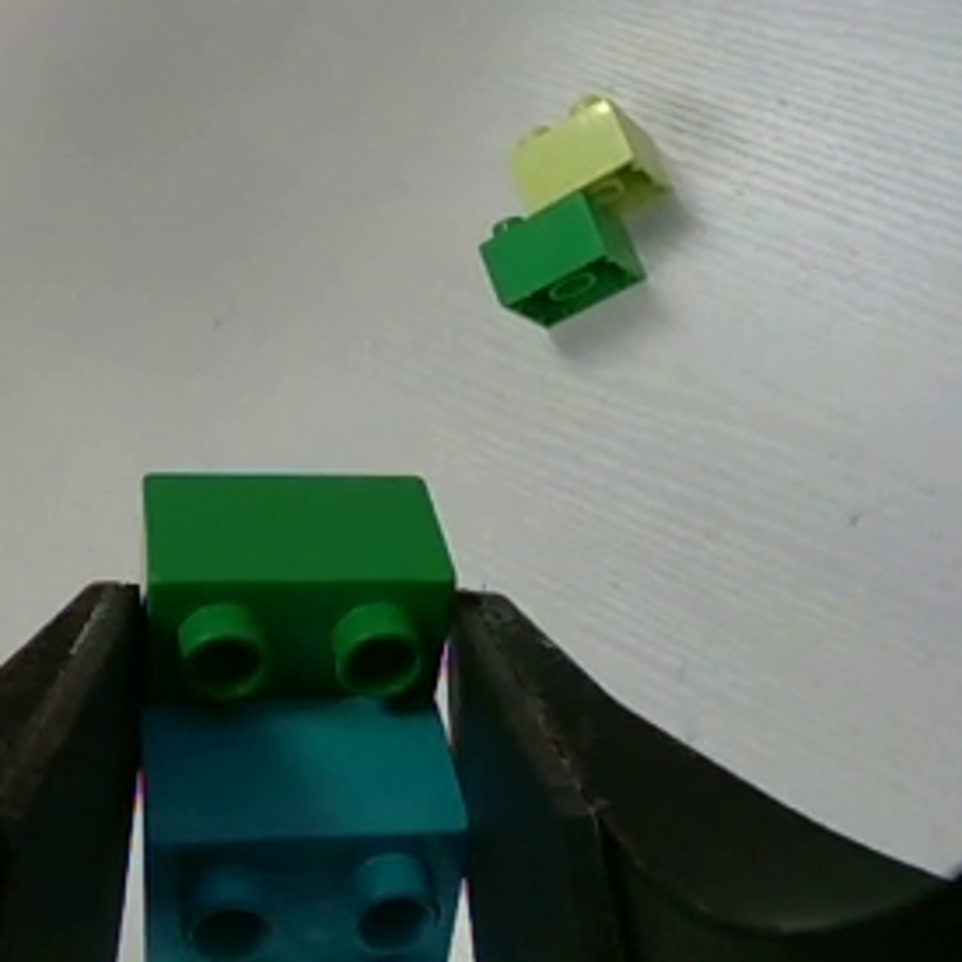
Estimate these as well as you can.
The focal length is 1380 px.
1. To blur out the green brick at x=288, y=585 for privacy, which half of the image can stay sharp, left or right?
right
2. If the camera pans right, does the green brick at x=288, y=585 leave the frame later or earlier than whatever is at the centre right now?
earlier
